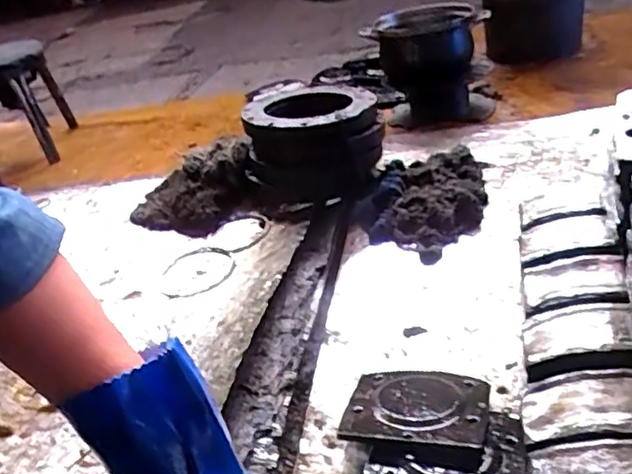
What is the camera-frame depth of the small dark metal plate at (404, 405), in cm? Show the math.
Edges: (348, 402), (489, 412)
Real size across the view ≈ 16.2 cm
Size in pixels = sqrt((489 - 348)^2 + (412 - 402)^2) = 141 px
Focal length ≈ 620 px
Depth = focal length * real size / size in pixels = 620 * 16.2 / 141 = 71.2 cm
